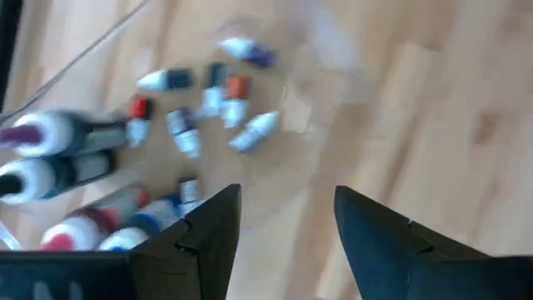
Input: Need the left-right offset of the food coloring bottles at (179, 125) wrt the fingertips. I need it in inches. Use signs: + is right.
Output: -3.8
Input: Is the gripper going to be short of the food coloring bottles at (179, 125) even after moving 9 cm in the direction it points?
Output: yep
